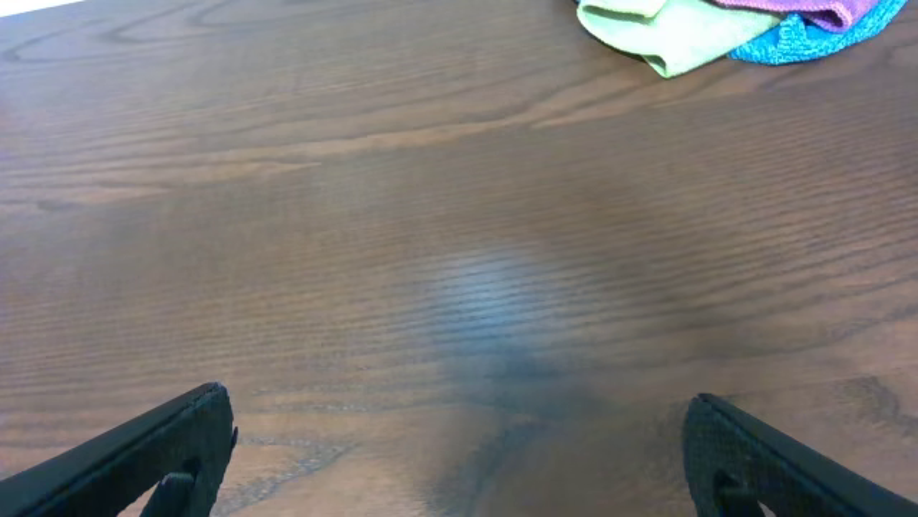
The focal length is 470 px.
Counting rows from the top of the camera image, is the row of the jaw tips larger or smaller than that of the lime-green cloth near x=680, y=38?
Larger.
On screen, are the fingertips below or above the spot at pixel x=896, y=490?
Above.
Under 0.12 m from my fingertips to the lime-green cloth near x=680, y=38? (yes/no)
No.
